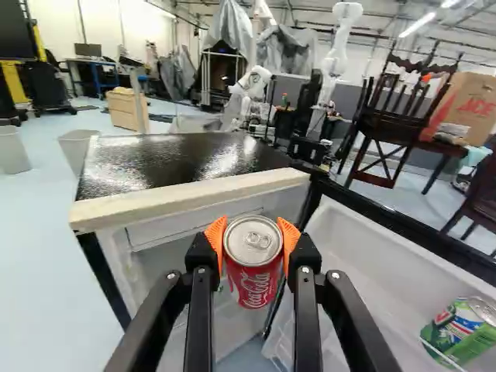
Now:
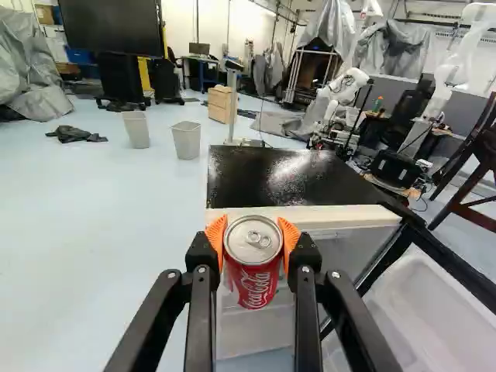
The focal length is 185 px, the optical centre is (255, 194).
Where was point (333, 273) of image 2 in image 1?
on the gripper
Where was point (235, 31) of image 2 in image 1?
[131, 32]
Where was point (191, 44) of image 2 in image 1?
[76, 45]
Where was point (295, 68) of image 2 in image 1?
[205, 70]
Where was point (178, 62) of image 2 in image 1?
[62, 66]
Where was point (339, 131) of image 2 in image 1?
[256, 125]
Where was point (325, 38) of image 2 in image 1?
[229, 41]
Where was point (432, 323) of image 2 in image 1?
[353, 261]
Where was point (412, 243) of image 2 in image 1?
[322, 194]
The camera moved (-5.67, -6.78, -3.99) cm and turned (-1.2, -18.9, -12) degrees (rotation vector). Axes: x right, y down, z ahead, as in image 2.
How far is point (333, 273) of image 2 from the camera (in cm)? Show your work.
In image 1: it moves with the camera, so can't triangulate
Estimated depth ≈ 12.1 cm
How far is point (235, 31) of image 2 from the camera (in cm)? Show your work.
In image 1: (131, 32)
Lens distortion: too large to triangulate
Estimated depth ≈ 649.5 cm
